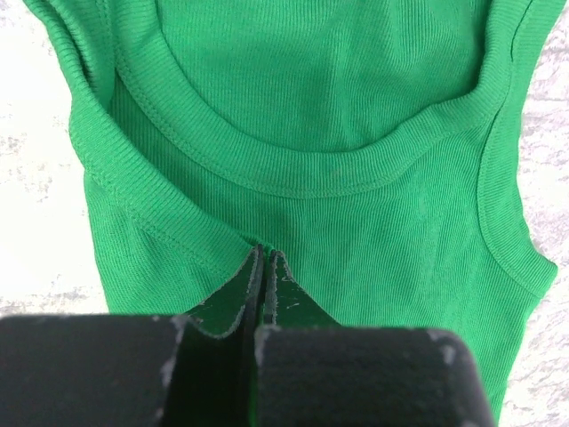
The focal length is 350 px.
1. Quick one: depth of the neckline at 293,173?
0.174 m.
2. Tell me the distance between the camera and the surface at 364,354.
The surface at 364,354 sits about 0.032 m away.
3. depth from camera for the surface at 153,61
The camera is 0.145 m from the surface at 153,61.
